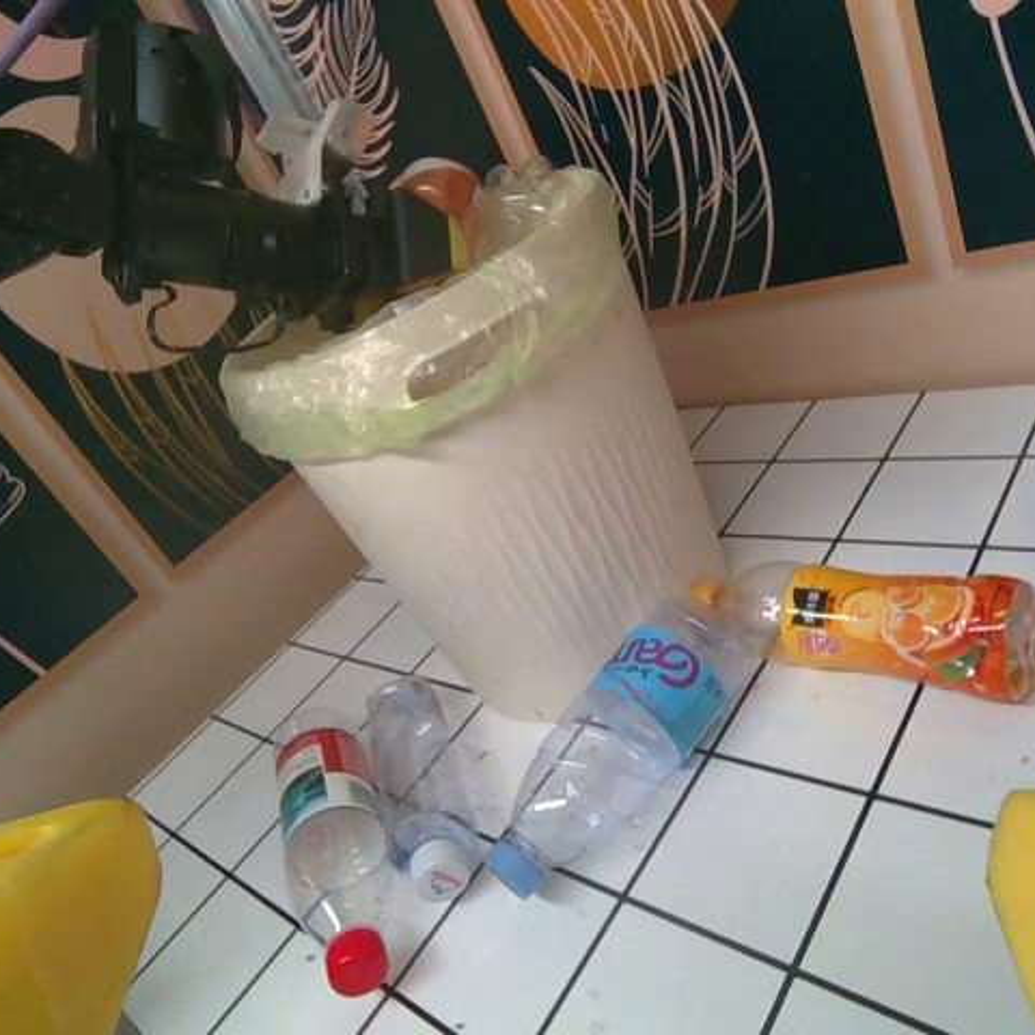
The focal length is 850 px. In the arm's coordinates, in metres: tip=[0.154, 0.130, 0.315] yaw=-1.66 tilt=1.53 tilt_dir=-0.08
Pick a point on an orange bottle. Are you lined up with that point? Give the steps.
Orange bottle: pixel (908, 626)
Spot straight below the gripper: below the picture
Error right in the picture ~ 0.092 m
Error up in the picture ~ 0.300 m
Picture right, in the arm's axes = (cos(yaw), sin(yaw)) = (cos(-1.66), sin(-1.66)) = (-0.089, -0.996)
Picture up, in the arm's axes = (-sin(yaw), cos(yaw)) = (0.996, -0.089)
Move = error right * picture right + error up * picture up = 0.092 * (-0.089, -0.996) + 0.300 * (0.996, -0.089) = (0.291, -0.118) m
Goal = tip + move = (0.154, 0.130) + (0.291, -0.118) = (0.445, 0.012) m
Length of the move = sqrt(0.291**2 + (-0.118)**2) = 0.314 m
Lined up (within 0.02 m)? 0.314 >= 0.02, so no
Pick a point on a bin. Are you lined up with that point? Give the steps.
Bin: pixel (512, 542)
Spot straight below the gripper: below the picture
Error right in the picture ~ -0.094 m
Error up in the picture ~ 0.367 m
Picture right, in the arm's axes = (cos(yaw), sin(yaw)) = (cos(-1.66), sin(-1.66)) = (-0.089, -0.996)
Picture up, in the arm's axes = (-sin(yaw), cos(yaw)) = (0.996, -0.089)
Move = error right * picture right + error up * picture up = -0.094 * (-0.089, -0.996) + 0.367 * (0.996, -0.089) = (0.374, 0.061) m
Goal = tip + move = (0.154, 0.130) + (0.374, 0.061) = (0.528, 0.191) m
Length of the move = sqrt(0.374**2 + 0.061**2) = 0.379 m
Lined up (within 0.02 m)? 0.379 >= 0.02, so no
